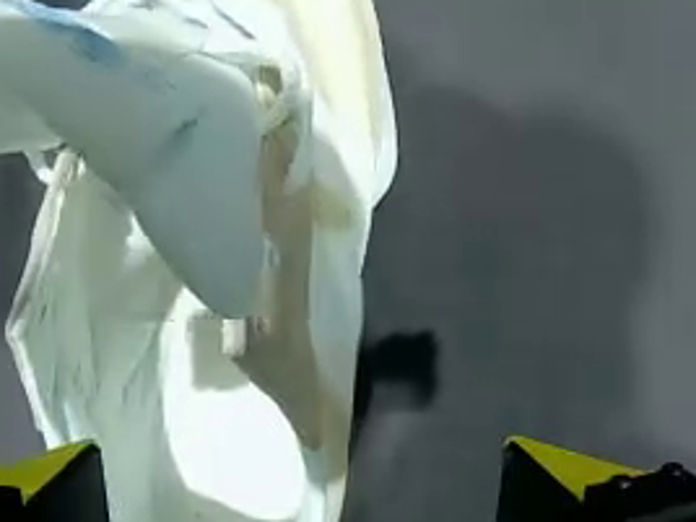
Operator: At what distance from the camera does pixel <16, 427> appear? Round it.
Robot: 22 centimetres.
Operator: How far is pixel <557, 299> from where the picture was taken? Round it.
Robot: 23 centimetres.
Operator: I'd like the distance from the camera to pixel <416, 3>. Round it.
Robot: 22 centimetres.
